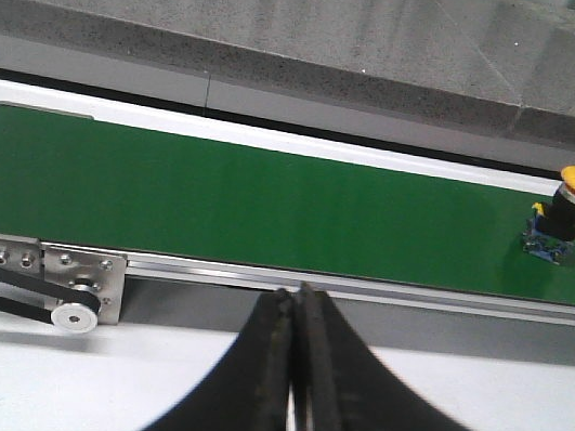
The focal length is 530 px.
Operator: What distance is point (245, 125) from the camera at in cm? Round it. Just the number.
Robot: 64
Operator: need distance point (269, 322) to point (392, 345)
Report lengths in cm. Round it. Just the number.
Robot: 35
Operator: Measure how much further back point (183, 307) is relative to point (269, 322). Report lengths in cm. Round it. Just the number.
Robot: 31
